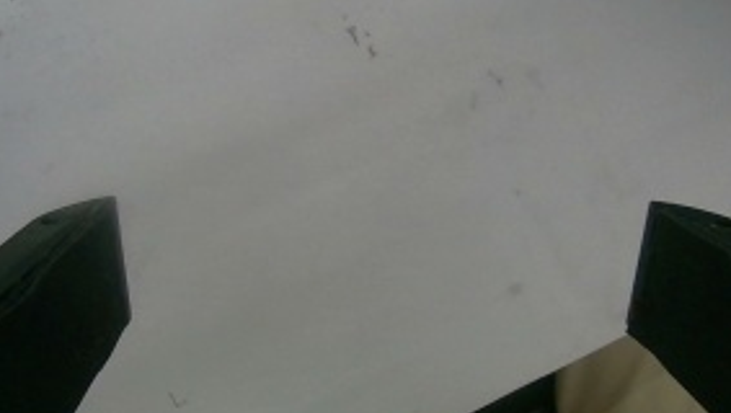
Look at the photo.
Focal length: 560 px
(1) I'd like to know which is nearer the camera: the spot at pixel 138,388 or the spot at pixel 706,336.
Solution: spot at pixel 706,336
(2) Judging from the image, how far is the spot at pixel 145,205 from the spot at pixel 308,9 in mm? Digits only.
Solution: 101
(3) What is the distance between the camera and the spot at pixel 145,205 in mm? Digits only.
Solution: 216
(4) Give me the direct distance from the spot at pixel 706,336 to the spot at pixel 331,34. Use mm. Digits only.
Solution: 172
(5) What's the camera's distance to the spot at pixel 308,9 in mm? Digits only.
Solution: 215
